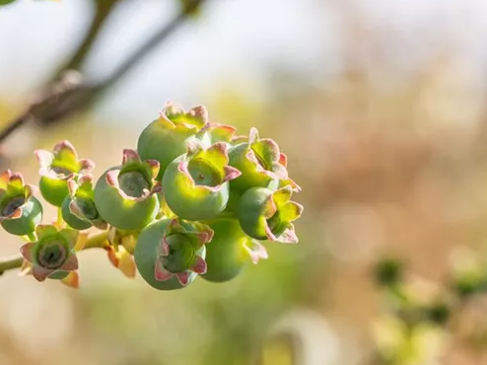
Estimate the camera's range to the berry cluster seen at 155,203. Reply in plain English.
I'd estimate 19.9 centimetres.
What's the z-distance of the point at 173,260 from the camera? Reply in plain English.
Maybe 19.6 centimetres.
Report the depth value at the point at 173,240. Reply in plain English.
19.6 centimetres.
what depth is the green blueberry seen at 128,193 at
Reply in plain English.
The green blueberry seen at 128,193 sits about 20.0 centimetres away.
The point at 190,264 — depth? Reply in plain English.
Close to 19.5 centimetres.
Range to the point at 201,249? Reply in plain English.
Roughly 19.6 centimetres.
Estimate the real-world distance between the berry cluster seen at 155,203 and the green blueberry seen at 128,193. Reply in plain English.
I'd say 0.4 centimetres.
